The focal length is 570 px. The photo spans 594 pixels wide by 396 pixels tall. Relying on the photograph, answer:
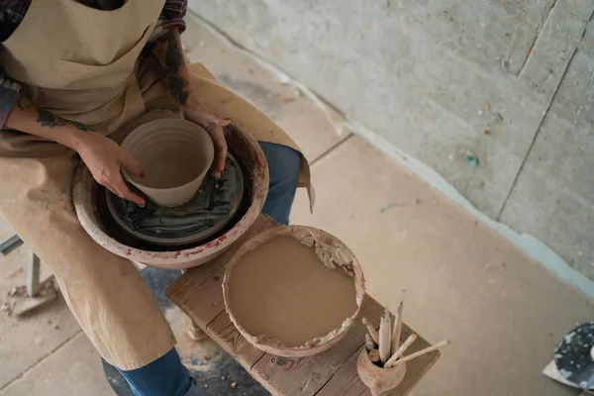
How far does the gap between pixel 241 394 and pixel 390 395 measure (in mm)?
714

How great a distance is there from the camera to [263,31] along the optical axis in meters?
2.53

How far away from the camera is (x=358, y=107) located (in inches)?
91.7

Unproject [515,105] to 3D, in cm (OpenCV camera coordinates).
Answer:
(67, -28, 173)

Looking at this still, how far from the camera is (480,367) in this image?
1865mm

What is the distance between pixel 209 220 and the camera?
1331 millimetres

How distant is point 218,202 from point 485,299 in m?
1.13

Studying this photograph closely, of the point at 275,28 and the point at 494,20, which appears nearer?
the point at 494,20

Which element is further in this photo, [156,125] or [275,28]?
[275,28]

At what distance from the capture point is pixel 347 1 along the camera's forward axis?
2021 mm

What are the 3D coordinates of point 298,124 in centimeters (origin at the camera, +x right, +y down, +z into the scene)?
(1, -32, 248)

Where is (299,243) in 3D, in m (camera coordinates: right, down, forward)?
(0.01, 0.10, 1.27)

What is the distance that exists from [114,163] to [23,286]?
1047 mm

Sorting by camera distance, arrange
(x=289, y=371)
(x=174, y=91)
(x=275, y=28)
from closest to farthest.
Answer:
1. (x=289, y=371)
2. (x=174, y=91)
3. (x=275, y=28)

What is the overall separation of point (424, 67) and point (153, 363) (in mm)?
1273

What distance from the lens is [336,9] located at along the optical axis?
6.85ft

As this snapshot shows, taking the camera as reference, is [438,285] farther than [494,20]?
Yes

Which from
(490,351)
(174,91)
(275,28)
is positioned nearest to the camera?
(174,91)

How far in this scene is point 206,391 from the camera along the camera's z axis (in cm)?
177

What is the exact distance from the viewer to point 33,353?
1888mm

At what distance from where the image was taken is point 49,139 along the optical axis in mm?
1262

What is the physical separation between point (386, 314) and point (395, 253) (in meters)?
1.11

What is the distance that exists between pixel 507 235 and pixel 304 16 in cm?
115
